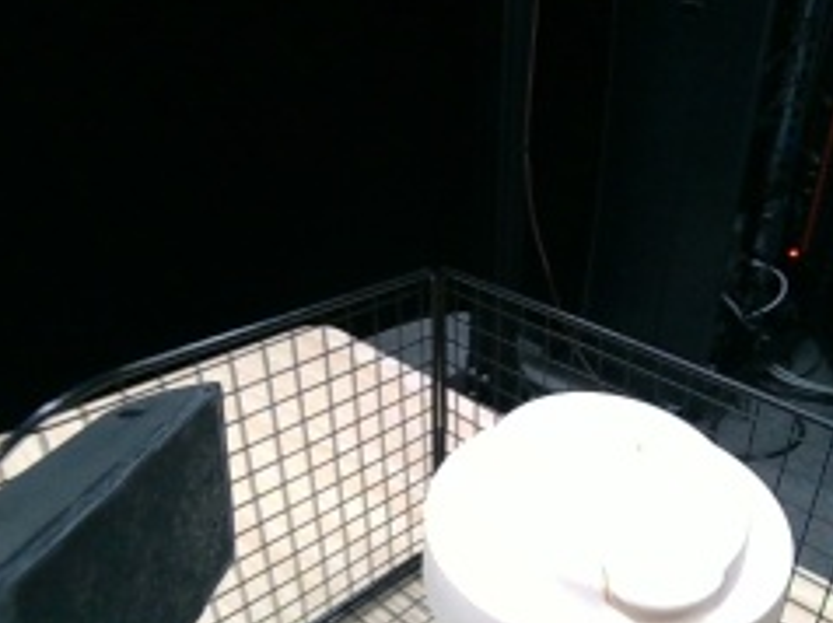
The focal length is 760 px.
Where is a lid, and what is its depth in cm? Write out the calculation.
Pixel: (610, 554)
Edge pixels: (427, 513), (777, 600)
Apparent size = √((777 − 427)² + (600 − 513)²) = 361 px
Physical size ≈ 7.6 cm
Distance = focal length × physical size ÷ apparent size = 760 × 7.6 ÷ 361 = 16.0 cm
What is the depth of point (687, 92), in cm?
144.6
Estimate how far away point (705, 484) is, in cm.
16.9
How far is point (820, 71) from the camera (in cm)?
155.7
